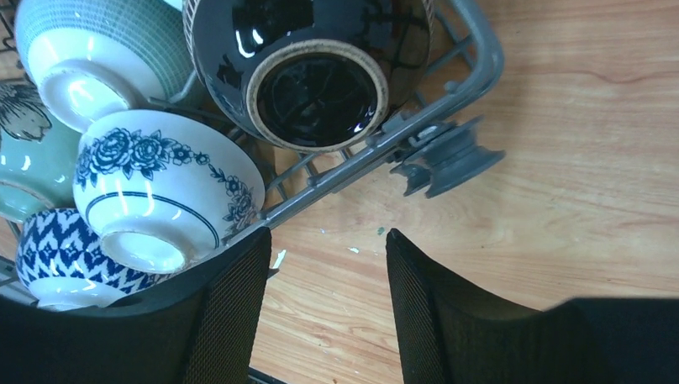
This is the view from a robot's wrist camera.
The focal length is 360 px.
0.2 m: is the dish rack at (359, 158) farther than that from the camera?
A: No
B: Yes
A
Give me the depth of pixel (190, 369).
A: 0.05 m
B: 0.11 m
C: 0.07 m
C
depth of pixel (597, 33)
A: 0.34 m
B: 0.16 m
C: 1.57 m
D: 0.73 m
B
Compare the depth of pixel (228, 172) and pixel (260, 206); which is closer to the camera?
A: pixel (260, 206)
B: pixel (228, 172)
B
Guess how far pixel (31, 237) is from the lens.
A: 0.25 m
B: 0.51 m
A
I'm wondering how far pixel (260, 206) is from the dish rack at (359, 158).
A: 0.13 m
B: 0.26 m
A
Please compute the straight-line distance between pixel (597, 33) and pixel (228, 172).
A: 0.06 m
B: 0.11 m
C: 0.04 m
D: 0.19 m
D
